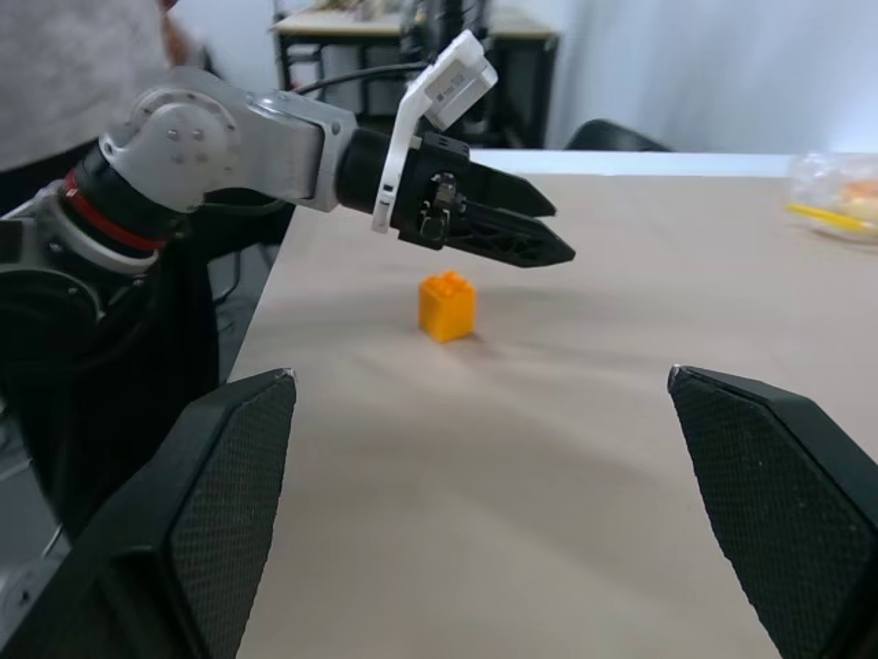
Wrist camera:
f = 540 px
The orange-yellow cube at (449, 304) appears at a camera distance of 35.9 centimeters.
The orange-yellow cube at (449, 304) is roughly 4.0 centimeters across.
